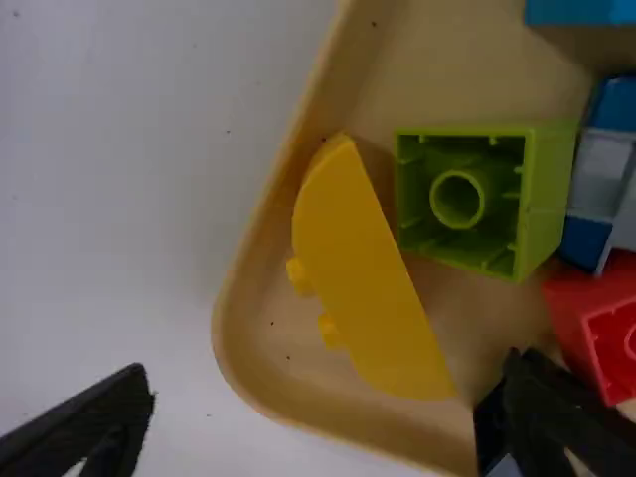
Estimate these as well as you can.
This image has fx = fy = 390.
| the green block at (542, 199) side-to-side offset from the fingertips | 0.045 meters to the right |
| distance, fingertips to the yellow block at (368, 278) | 0.029 meters |
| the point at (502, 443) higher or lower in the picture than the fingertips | lower |
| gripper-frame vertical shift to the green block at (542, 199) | 0.045 meters up |
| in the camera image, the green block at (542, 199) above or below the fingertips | above |
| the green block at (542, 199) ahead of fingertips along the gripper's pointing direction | 0.007 meters |
